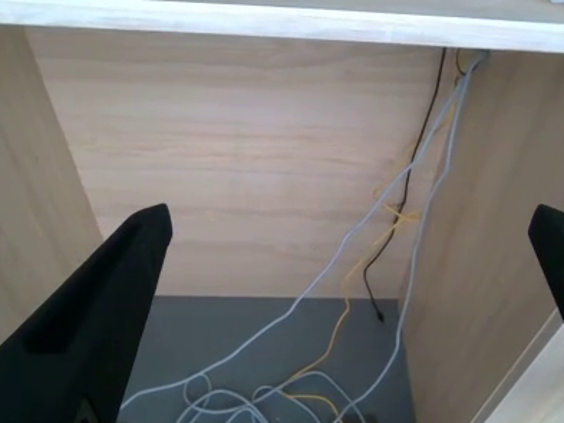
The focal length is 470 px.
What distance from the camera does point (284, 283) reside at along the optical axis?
121.7 cm

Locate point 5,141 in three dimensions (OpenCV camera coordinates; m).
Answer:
(-0.415, -0.104, 0.777)

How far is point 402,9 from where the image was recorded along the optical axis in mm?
291

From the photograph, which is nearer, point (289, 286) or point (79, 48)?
point (79, 48)

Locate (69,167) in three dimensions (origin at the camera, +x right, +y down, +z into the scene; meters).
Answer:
(-0.403, -0.083, 0.973)

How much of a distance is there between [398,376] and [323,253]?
0.339 metres

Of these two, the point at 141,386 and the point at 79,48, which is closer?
the point at 79,48

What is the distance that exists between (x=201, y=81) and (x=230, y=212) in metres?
0.306

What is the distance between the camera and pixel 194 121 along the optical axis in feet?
3.005

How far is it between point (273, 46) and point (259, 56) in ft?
0.096

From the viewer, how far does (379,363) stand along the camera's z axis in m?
1.126

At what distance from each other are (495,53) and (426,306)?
1.679 feet

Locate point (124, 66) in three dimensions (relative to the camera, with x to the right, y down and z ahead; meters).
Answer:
(-0.261, -0.240, 0.853)

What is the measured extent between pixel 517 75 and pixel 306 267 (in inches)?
26.45

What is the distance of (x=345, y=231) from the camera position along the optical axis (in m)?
1.087

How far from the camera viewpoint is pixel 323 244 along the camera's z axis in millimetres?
1116

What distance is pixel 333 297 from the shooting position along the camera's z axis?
1.239 metres

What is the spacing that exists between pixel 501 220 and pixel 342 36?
48.3cm

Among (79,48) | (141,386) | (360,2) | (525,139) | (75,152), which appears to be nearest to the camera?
(360,2)

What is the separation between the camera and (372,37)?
295 millimetres

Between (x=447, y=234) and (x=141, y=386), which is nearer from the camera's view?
(x=447, y=234)

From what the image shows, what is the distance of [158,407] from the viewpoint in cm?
107.3

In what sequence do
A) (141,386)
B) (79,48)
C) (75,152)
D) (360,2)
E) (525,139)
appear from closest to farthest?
(360,2)
(525,139)
(79,48)
(75,152)
(141,386)
